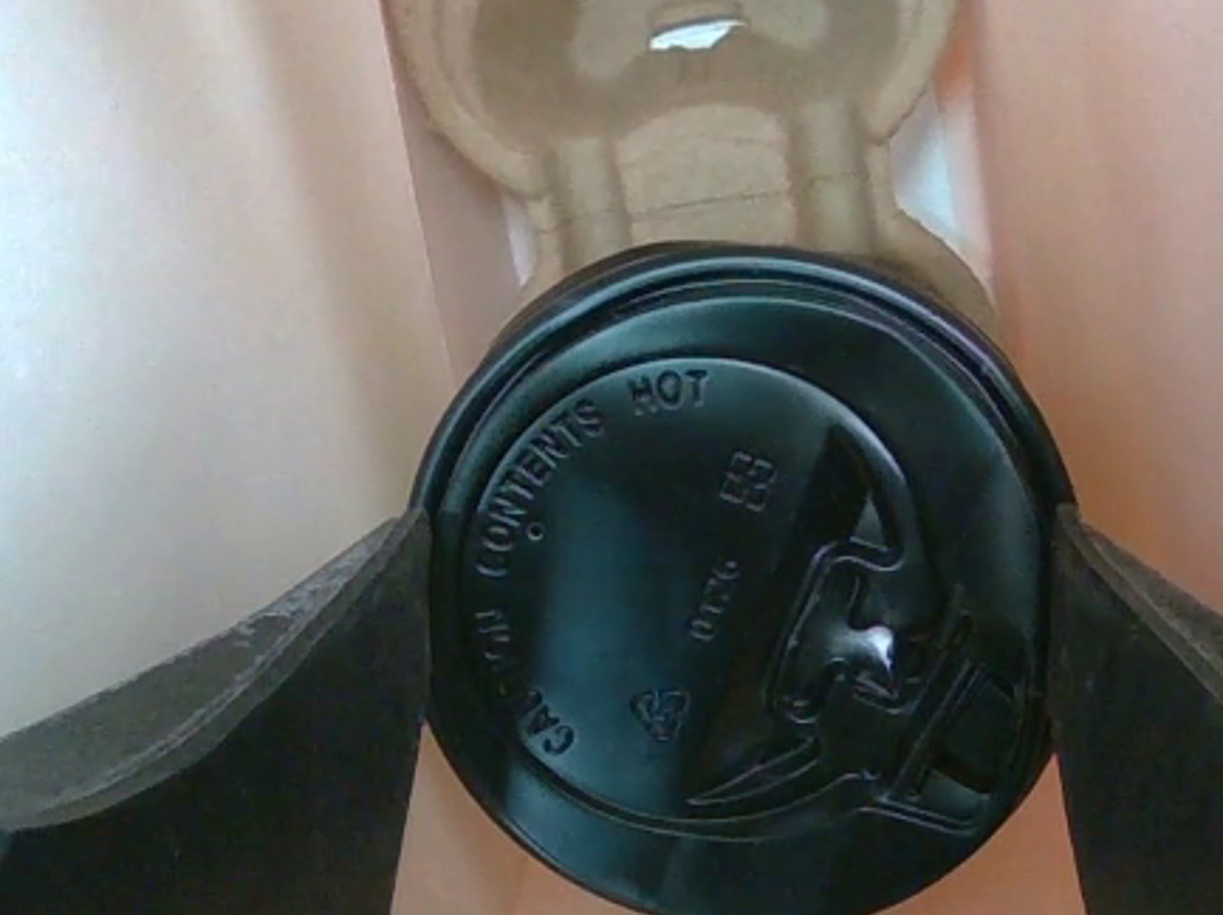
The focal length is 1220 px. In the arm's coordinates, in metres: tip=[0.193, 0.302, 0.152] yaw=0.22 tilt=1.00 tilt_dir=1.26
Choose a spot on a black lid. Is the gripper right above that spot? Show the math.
Black lid: at (747, 478)
Spot straight below the gripper: (740, 545)
Error right in the picture ~ -0.006 m
Error up in the picture ~ 0.010 m
Picture right, in the arm's axes = (cos(yaw), sin(yaw)) = (cos(0.22), sin(0.22)) = (0.976, 0.218)
Picture up, in the arm's axes = (-sin(yaw), cos(yaw)) = (-0.218, 0.976)
Move = error right * picture right + error up * picture up = -0.006 * (0.976, 0.218) + 0.010 * (-0.218, 0.976) = (-0.008, 0.008) m
New position = tip + move = (0.193, 0.302) + (-0.008, 0.008) = (0.185, 0.310) m
Distance to move = sqrt((-0.008)**2 + 0.008**2) = 0.011 m
Lined up (within 0.02 m)? 0.011 < 0.02, so yes
